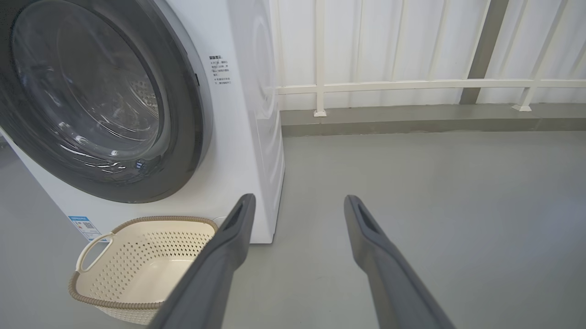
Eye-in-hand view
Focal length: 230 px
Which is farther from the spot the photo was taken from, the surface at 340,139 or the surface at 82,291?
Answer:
the surface at 340,139
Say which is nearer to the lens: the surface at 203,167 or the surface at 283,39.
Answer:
the surface at 203,167
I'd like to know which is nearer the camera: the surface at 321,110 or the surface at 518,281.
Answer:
the surface at 518,281
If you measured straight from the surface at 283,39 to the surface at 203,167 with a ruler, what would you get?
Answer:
0.835 meters
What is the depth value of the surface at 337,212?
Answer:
0.707 meters
